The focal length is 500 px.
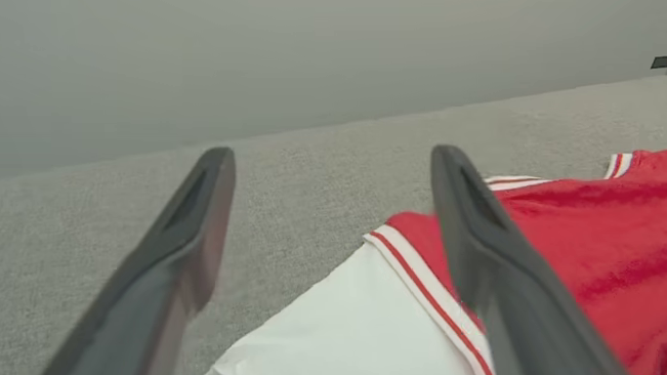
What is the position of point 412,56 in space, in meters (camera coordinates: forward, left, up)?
(0.643, -0.103, 0.172)

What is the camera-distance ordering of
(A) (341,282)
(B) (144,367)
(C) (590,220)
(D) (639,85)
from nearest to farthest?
(B) (144,367)
(A) (341,282)
(C) (590,220)
(D) (639,85)

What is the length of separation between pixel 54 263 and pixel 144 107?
34.3 cm

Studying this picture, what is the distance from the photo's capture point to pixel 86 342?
2.55 inches

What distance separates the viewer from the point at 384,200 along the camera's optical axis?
13.33 inches

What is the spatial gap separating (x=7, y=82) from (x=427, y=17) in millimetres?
498

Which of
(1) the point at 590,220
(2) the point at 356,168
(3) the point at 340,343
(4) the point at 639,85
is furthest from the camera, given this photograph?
(4) the point at 639,85

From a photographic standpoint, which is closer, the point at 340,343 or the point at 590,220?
the point at 340,343

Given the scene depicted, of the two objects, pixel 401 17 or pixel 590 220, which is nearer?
pixel 590 220

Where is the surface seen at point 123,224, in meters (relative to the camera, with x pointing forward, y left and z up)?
(0.309, 0.131, -0.023)

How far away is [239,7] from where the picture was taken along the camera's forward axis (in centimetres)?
53.9

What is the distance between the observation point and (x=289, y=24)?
1.864 ft

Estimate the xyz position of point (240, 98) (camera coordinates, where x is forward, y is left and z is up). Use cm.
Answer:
(61.2, 11.7, 11.2)

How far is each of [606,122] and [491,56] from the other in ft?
0.844

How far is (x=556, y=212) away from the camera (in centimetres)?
31.6

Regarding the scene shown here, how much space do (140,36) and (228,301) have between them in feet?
1.265

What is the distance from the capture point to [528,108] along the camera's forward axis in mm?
479

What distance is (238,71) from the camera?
58.8cm

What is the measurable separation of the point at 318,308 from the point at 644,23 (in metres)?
0.717

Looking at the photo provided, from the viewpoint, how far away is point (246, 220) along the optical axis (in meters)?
0.315

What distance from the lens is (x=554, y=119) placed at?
18.02 inches

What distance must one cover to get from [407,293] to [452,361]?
40 millimetres
